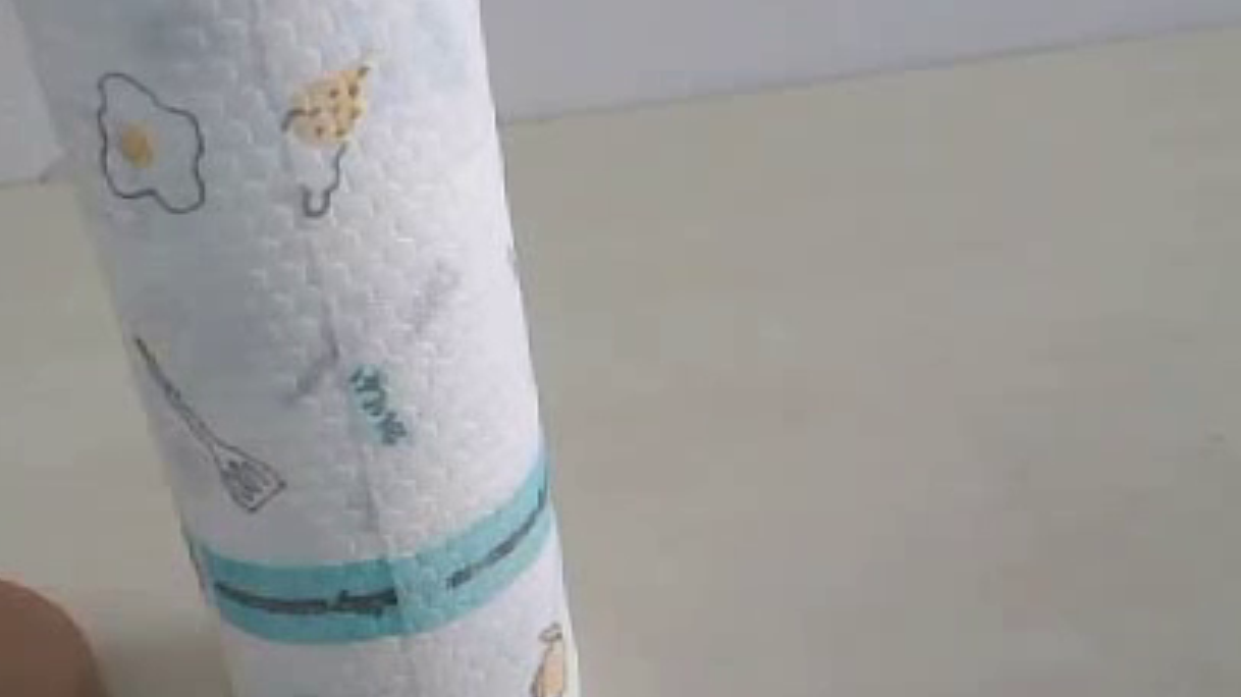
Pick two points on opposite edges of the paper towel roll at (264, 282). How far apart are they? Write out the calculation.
Actual span: about 7.5 cm
Endpoints: (124, 317), (507, 222)
Span in pixels = sqrt((507 - 124)^2 + (317 - 222)^2) = 395 px
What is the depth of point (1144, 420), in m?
0.439
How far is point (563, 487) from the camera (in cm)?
45.3
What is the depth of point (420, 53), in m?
0.258
